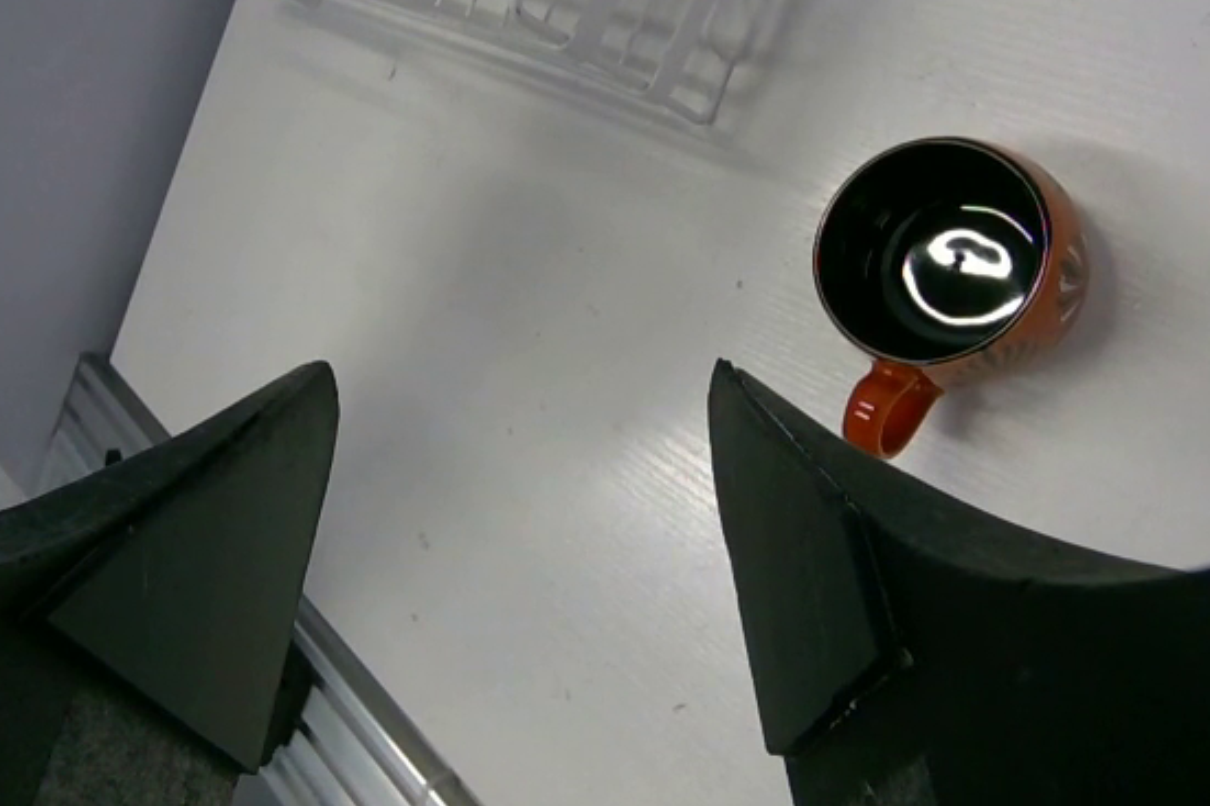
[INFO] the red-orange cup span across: 7.8 centimetres
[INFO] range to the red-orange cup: 30.2 centimetres
